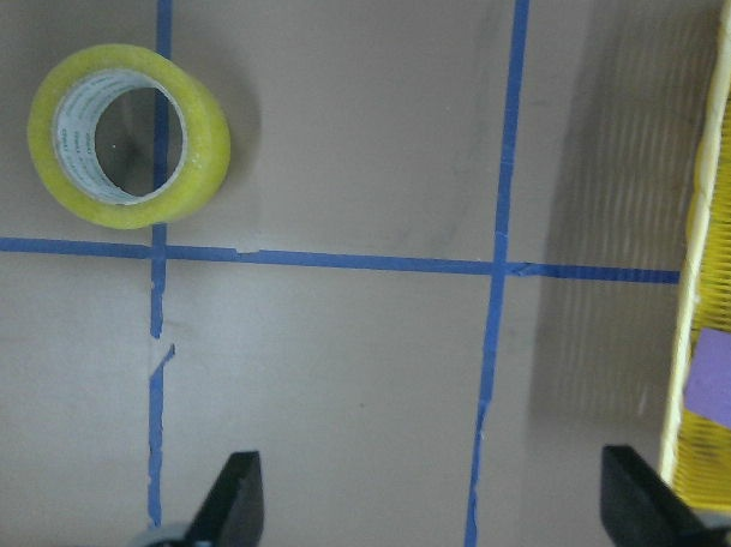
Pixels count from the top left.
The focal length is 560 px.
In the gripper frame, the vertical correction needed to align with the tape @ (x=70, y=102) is 13.6 cm up.
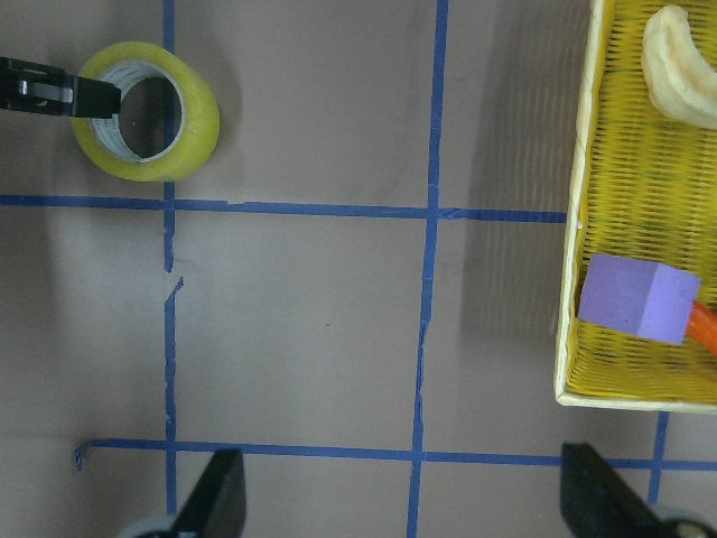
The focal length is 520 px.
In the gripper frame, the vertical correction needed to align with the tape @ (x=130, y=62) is 19.9 cm up.
